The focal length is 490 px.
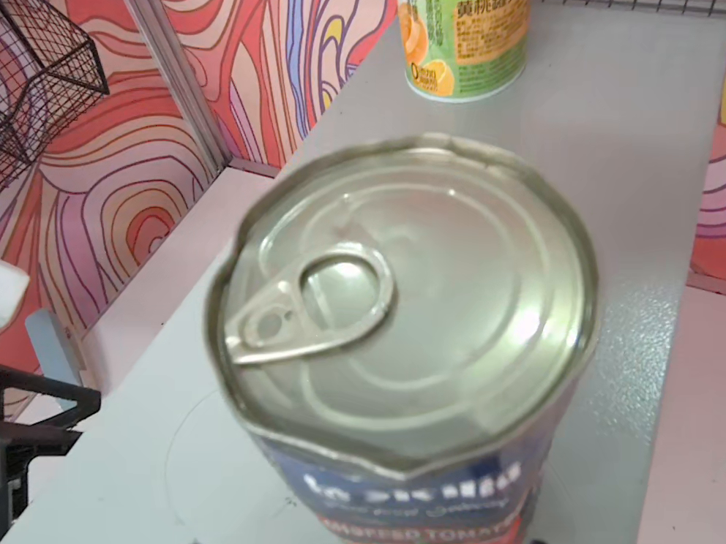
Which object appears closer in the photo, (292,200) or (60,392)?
(292,200)

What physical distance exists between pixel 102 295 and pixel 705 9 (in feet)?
2.740

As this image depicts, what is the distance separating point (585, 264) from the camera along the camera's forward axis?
0.086 metres

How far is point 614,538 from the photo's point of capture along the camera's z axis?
6.03 inches

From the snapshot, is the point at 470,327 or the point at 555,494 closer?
the point at 470,327

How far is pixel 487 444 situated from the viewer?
73mm

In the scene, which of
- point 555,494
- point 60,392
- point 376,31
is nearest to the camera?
point 555,494

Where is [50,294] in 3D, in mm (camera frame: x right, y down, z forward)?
(-470, 33, 734)

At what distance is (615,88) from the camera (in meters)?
0.275

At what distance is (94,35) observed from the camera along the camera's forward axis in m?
0.700

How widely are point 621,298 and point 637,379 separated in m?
0.035

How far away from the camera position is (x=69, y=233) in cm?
73.7

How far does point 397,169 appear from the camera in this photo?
0.107 metres

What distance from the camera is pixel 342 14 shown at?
0.618m

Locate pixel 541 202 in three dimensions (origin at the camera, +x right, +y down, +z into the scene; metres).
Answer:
(0.034, -0.012, 0.095)

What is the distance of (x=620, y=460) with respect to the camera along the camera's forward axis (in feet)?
0.547

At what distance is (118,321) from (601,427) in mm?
712

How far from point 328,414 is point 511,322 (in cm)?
3.4

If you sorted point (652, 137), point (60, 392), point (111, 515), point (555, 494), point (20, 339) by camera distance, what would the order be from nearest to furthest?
point (555, 494)
point (111, 515)
point (652, 137)
point (60, 392)
point (20, 339)

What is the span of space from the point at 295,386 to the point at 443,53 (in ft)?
0.790

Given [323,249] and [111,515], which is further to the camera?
[111,515]

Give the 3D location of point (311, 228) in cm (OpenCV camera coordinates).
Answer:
(-1.1, -0.8, 10.2)

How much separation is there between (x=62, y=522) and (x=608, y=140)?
11.63 inches
